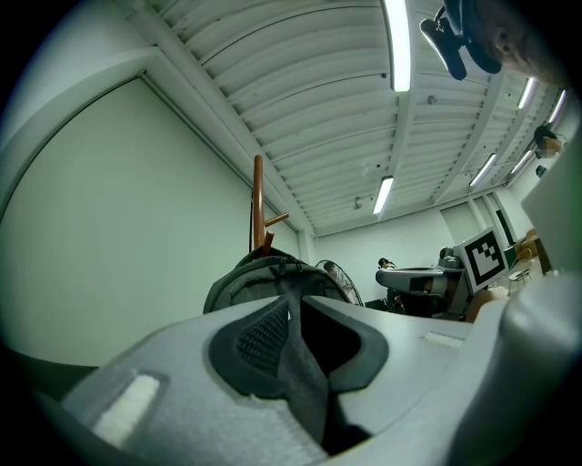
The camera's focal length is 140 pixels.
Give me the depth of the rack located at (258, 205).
1.3 feet.
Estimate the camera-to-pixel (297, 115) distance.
4.0 feet.
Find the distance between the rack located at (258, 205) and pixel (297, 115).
4.8 feet.
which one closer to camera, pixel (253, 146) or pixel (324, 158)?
Pixel (253, 146).
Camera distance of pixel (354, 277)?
10.2 feet.
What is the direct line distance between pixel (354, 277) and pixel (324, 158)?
9.0 feet.
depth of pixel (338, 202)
9.2 feet.
